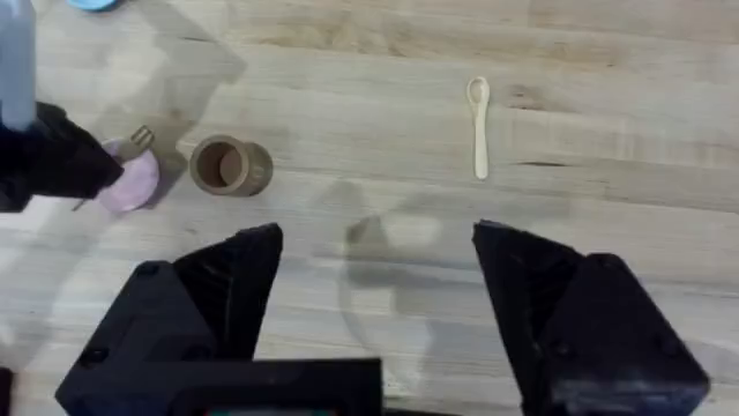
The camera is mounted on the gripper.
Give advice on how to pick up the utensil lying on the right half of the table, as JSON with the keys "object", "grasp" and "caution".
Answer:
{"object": "pale spoon", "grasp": "pinch the handle from both sides", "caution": "it is thin and lies flat, so close gently and avoid pressing hard into the table"}
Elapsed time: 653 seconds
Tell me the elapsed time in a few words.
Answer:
653 seconds
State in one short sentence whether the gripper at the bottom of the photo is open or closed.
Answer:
The gripper is open, with its two black jaws apart.
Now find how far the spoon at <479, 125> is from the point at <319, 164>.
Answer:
18.0 cm
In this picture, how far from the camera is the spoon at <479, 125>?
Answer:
46.0 cm
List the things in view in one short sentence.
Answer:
A wooden table holds a brown cup, a pale spoon, a pink round item with a brown fork, and part of a blue object, with black gripper parts around them.
